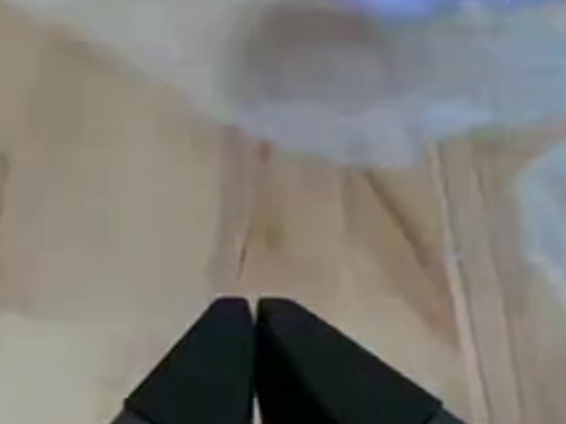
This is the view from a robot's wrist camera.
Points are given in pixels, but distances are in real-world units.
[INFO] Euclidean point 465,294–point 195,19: 18 centimeters
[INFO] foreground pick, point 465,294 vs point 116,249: point 116,249
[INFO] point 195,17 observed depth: 42 centimeters
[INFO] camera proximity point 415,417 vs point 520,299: point 415,417
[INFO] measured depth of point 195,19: 42 centimeters
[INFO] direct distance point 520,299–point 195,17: 20 centimeters
